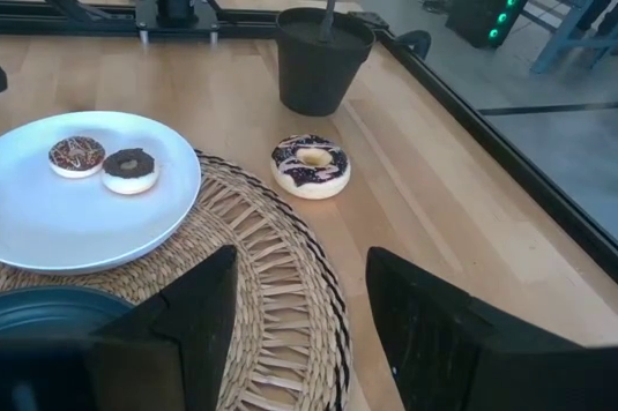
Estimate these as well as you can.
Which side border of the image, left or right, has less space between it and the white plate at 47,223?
Left
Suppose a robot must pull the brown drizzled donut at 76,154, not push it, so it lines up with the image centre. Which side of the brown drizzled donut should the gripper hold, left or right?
Right
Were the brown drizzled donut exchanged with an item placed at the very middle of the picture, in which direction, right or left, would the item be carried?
Left
